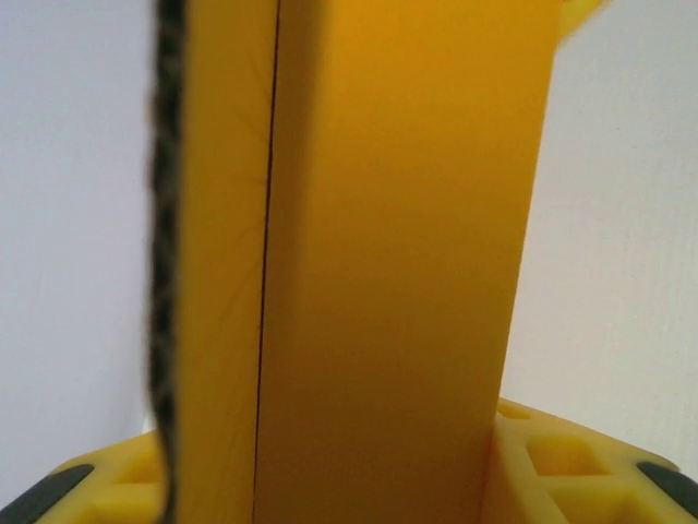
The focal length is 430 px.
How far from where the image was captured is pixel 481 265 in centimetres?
6.8

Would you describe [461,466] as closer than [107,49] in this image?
Yes

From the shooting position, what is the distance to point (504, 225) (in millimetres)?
67

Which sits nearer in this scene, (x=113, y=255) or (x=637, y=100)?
(x=637, y=100)

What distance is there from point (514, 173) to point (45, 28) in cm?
51.1

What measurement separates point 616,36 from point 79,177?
1.564 feet

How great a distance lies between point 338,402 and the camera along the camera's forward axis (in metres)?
0.072

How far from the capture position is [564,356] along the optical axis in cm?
21.1

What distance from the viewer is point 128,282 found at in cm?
49.1

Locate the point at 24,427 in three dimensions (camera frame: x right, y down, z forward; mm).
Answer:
(-324, 167, 428)

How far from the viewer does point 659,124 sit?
0.208 meters

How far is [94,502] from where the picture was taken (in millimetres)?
57

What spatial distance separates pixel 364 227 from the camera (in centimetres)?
6.6

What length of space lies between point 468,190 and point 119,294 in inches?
19.86

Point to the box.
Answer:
[394, 262]

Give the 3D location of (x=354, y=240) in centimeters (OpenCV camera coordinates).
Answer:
(0.1, -0.3, 6.7)

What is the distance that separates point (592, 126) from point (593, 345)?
0.385 ft

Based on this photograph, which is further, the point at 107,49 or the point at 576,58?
the point at 107,49
